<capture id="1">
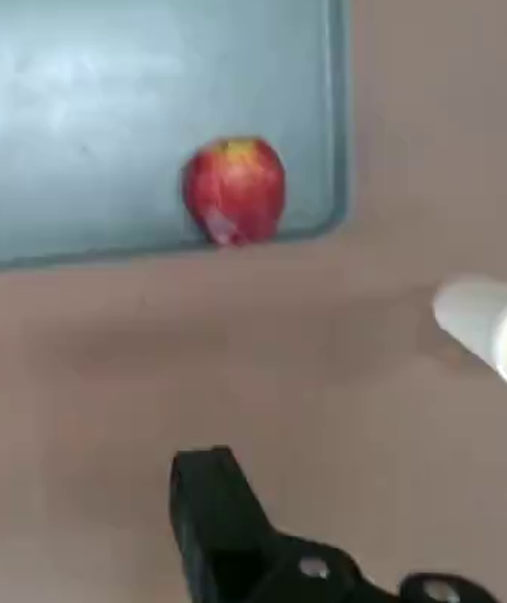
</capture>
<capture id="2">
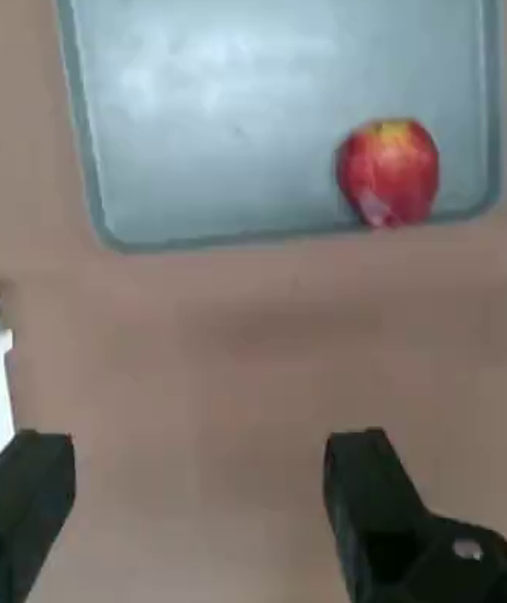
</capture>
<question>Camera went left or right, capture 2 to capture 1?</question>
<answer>right</answer>
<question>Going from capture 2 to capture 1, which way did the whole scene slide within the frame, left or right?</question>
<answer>left</answer>
